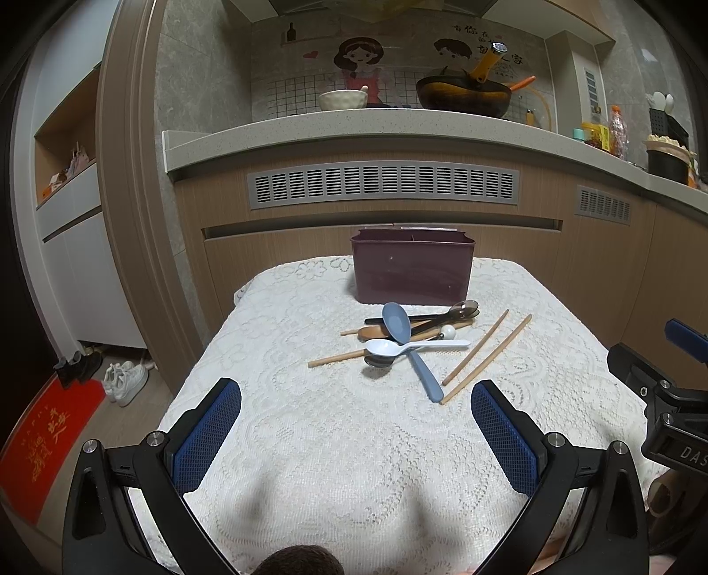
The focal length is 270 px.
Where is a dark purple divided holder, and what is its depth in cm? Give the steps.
Location: (413, 273)
Edge pixels: (353, 264), (471, 268)
Apparent span = √((471 − 353)² + (268 − 264)²) = 118 px
Physical span ≈ 18.1 cm
Distance = focal length × physical span / apparent span = 270 × 18.1 / 118 = 41.4 cm
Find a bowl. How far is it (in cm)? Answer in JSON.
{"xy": [341, 100], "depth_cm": 48.5}
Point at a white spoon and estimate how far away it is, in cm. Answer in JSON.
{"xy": [398, 348], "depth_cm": 32.0}
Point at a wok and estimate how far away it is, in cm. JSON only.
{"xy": [461, 96], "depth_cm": 54.3}
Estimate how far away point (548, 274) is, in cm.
58.4
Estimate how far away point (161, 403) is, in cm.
87.2
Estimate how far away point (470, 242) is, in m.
0.368
